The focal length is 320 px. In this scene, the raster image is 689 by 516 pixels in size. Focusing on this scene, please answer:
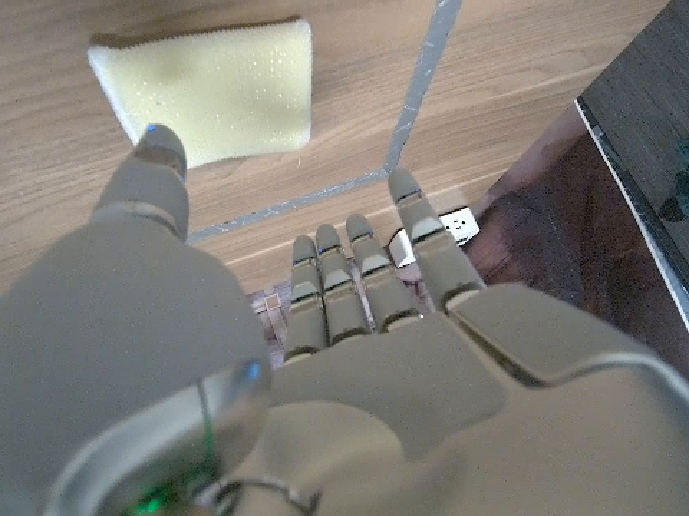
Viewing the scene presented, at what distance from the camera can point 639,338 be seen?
1.763 feet

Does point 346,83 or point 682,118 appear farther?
point 682,118

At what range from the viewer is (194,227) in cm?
29.9

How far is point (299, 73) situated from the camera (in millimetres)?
190

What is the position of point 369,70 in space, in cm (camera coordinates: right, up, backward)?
(1.6, 11.3, -21.4)

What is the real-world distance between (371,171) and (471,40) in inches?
5.24

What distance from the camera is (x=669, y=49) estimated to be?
119.5 cm

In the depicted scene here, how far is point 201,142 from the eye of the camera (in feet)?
0.676

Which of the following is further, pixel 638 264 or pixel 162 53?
pixel 638 264

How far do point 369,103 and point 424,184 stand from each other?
19.2 centimetres

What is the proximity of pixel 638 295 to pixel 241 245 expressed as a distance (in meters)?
0.619

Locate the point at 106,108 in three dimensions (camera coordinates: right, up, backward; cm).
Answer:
(-12.8, 7.4, -16.5)

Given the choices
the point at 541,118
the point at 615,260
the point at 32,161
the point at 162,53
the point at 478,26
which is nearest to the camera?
the point at 162,53

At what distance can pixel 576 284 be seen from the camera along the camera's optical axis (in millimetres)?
608

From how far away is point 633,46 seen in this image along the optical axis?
1.275 meters

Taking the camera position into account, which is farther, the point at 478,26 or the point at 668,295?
the point at 668,295

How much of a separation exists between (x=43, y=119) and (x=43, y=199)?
70 millimetres

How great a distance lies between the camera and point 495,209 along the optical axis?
635 mm

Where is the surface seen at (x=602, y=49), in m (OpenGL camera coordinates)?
(0.223, 0.167, -0.299)

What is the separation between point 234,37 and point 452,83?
0.174m

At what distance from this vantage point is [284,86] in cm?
19.5

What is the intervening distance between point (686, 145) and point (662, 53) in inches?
12.68

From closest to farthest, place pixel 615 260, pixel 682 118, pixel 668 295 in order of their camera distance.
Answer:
pixel 668 295 < pixel 615 260 < pixel 682 118
